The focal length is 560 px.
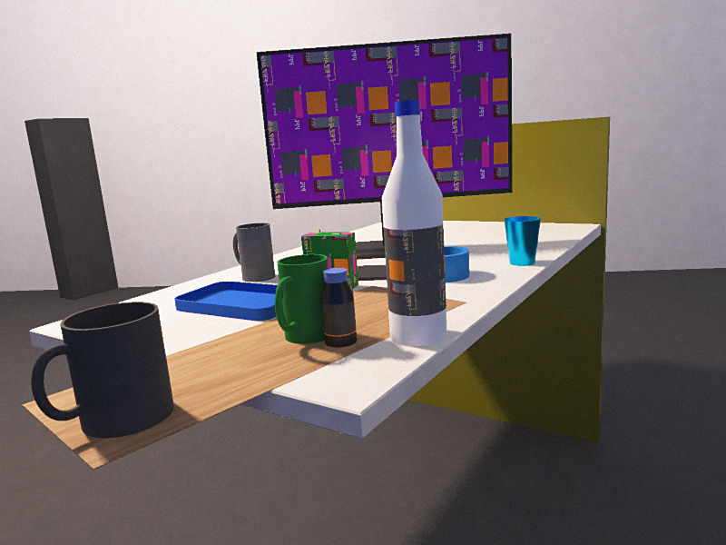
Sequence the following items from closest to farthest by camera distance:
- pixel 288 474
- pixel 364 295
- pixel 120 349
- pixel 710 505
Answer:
1. pixel 120 349
2. pixel 364 295
3. pixel 710 505
4. pixel 288 474

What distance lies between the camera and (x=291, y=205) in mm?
1303

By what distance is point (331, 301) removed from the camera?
0.72 metres

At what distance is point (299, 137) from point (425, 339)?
2.335 feet

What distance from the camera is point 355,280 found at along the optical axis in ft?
3.34

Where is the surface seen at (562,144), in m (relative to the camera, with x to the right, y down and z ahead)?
(0.523, -0.335, 1.477)

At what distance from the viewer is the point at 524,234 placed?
42.03 inches

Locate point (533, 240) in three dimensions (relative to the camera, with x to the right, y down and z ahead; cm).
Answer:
(32.5, -6.2, 107.5)

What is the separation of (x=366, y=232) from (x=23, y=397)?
1579 millimetres

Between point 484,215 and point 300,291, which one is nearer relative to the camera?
point 300,291

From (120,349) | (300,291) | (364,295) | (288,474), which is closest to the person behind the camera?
(120,349)

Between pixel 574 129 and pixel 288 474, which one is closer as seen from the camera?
pixel 574 129

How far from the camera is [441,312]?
28.31 inches

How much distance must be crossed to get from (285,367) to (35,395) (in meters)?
0.26

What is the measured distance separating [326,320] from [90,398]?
0.965ft

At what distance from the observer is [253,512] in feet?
4.62

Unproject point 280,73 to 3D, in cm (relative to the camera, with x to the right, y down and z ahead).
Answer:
(-18.0, -43.7, 123.5)

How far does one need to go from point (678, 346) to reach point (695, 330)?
23.0 centimetres

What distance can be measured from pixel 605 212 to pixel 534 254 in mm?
488

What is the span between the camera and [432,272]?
2.289 feet

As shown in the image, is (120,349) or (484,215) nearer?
(120,349)

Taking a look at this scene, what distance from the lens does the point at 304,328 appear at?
746 millimetres

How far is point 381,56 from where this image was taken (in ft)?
4.03
